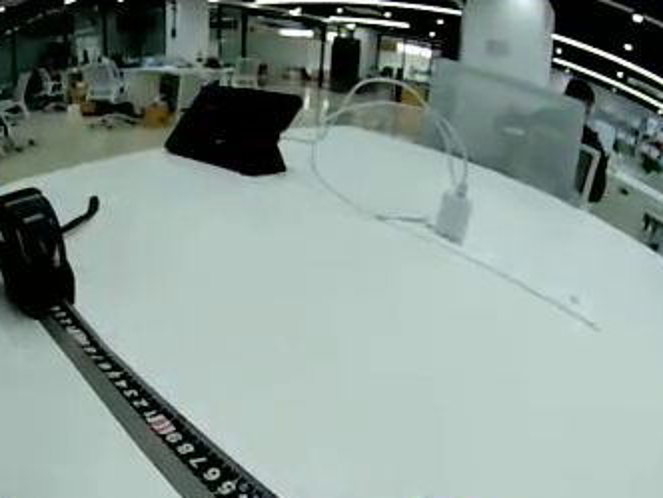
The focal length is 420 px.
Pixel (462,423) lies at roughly 235 millimeters from the camera.
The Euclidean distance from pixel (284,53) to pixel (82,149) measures 3123 millimeters.
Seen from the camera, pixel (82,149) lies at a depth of 3106 millimeters.
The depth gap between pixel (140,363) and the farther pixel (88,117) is 3941 millimeters.
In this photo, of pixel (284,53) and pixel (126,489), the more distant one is pixel (284,53).
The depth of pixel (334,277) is 359 millimeters.
